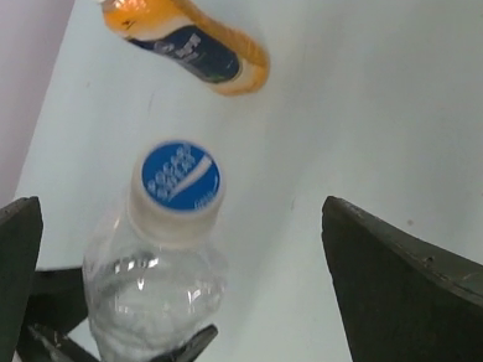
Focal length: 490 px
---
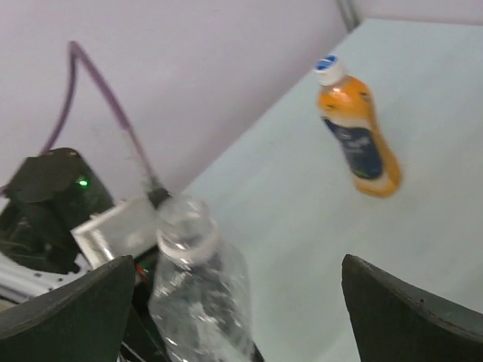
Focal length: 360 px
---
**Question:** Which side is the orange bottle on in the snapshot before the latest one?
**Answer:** left

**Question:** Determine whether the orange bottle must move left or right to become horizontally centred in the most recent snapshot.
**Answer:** left

